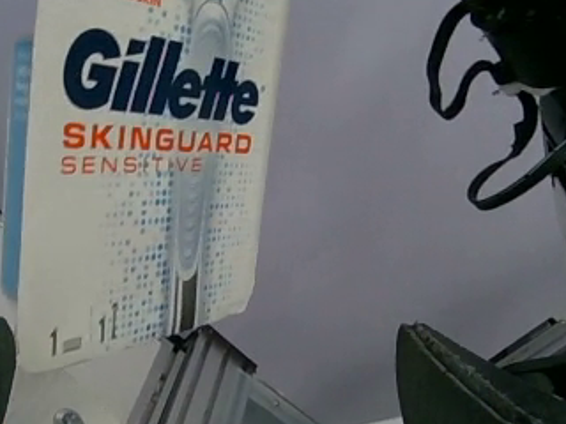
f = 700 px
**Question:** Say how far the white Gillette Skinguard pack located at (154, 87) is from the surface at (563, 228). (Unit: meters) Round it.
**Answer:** 0.30 meters

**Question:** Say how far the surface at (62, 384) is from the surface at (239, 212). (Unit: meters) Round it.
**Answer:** 0.10 meters

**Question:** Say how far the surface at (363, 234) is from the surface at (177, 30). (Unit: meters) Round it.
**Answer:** 0.62 meters

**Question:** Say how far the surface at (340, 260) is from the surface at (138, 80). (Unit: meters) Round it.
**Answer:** 0.64 meters

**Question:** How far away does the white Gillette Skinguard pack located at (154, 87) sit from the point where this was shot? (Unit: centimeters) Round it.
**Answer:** 18 centimeters

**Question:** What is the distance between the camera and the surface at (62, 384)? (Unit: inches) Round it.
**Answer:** 10 inches

